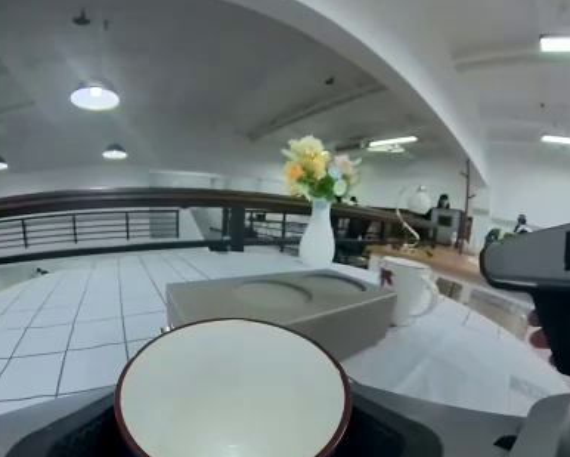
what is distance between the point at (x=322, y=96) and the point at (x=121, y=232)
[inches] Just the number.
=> 209.0
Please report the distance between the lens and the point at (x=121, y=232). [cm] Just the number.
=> 447.9
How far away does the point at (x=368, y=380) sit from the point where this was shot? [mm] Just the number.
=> 183
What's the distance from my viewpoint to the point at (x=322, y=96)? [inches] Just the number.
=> 172.3
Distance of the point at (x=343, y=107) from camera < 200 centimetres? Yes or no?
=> no
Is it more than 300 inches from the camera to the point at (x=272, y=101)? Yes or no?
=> no
